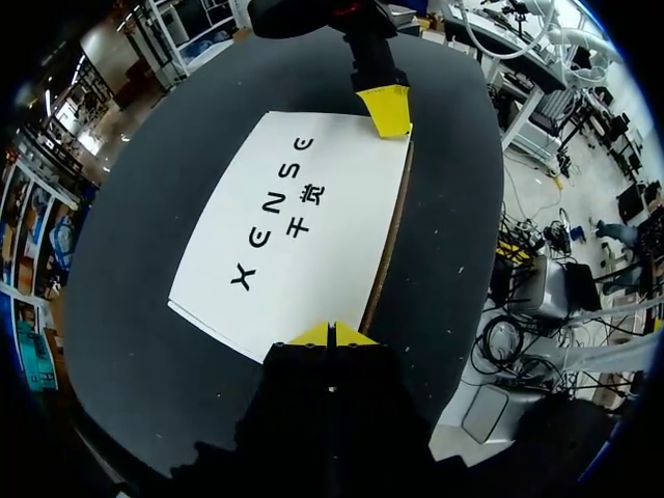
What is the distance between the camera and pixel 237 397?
0.14m

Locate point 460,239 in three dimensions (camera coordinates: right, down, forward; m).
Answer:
(0.111, -0.004, 0.170)

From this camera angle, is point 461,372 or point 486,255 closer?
point 461,372

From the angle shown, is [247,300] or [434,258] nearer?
[247,300]

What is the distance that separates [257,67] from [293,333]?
43.8 centimetres

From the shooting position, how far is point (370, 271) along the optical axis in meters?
0.12

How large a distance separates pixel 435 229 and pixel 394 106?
0.351 ft

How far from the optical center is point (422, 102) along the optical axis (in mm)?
229

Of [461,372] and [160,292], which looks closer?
[461,372]

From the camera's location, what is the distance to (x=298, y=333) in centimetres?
11.3

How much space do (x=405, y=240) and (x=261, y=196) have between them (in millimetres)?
116

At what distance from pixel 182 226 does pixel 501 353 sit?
3.641 feet

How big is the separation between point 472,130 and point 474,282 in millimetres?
195

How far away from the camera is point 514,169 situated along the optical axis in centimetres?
104.7

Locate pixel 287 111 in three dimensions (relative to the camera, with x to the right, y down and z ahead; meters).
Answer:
(-0.057, -0.165, 0.233)

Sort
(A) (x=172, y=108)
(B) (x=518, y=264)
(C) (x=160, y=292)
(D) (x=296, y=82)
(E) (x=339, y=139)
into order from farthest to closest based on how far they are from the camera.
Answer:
(B) (x=518, y=264), (A) (x=172, y=108), (D) (x=296, y=82), (C) (x=160, y=292), (E) (x=339, y=139)

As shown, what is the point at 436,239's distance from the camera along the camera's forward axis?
17.2 centimetres

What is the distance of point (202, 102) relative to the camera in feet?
0.91

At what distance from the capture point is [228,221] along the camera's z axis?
0.467 ft

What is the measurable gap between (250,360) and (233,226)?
0.11m

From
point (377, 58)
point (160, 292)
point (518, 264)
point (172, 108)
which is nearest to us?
point (377, 58)

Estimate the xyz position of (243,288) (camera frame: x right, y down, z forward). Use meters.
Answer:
(-0.056, 0.028, 0.125)

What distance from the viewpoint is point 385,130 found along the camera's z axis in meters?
0.14
